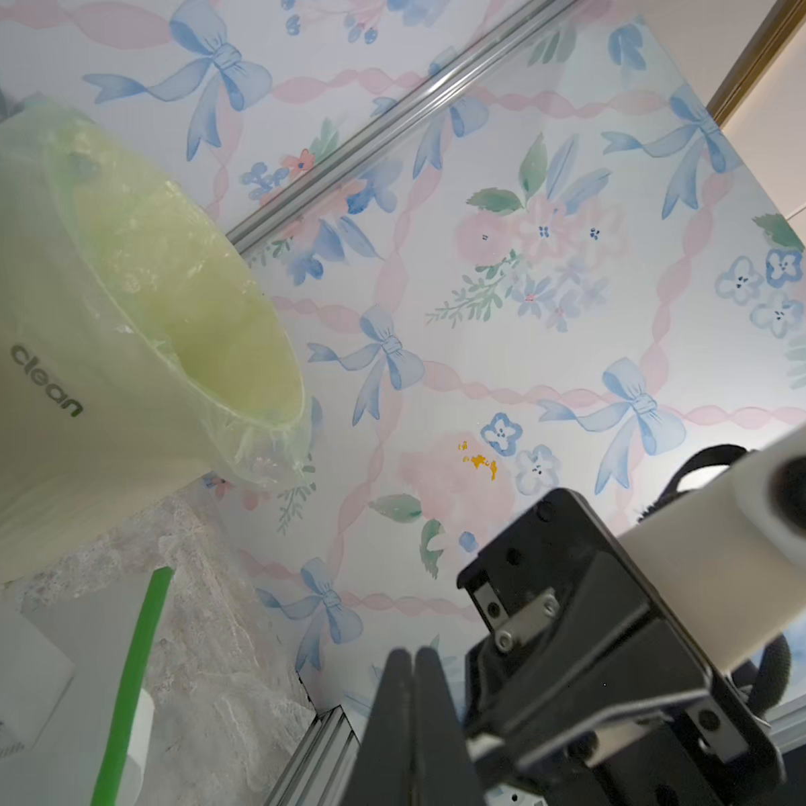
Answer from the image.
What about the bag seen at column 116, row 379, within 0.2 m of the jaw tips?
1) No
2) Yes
1
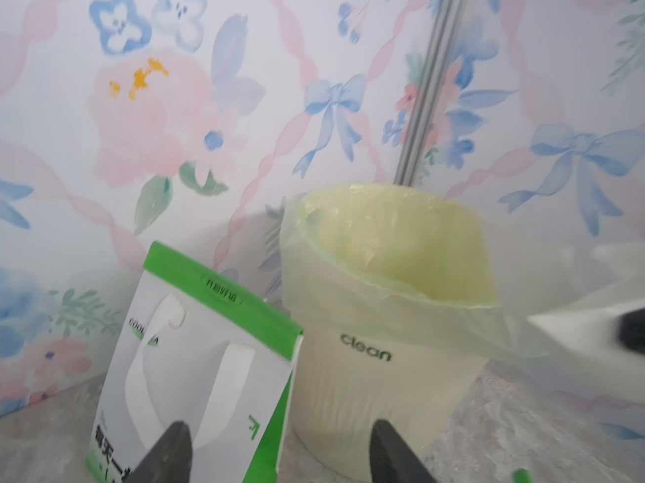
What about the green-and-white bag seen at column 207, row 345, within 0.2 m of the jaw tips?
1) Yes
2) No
2
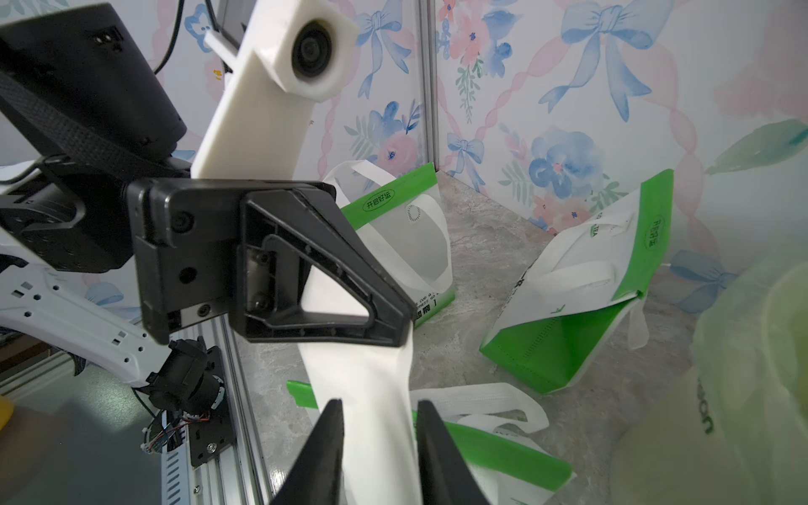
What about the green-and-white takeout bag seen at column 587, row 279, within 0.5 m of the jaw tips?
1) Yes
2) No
1
